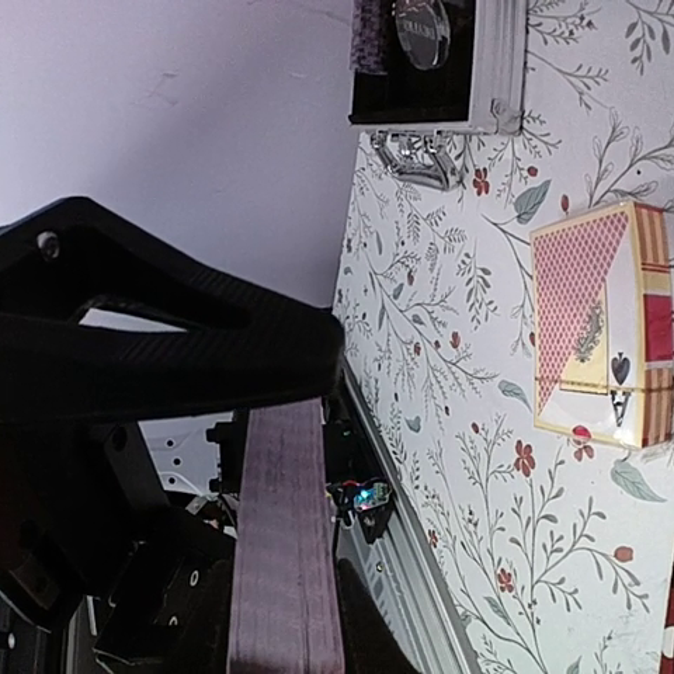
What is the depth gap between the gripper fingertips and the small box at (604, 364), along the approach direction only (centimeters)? Looks like 7.1 cm.
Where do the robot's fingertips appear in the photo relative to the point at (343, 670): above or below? The robot's fingertips appear above the point at (343, 670) in the photo.
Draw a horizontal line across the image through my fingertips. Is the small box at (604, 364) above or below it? In the image, the small box at (604, 364) is above the fingertips.
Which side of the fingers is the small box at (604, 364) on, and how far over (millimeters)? 123 mm to the right, more or less.
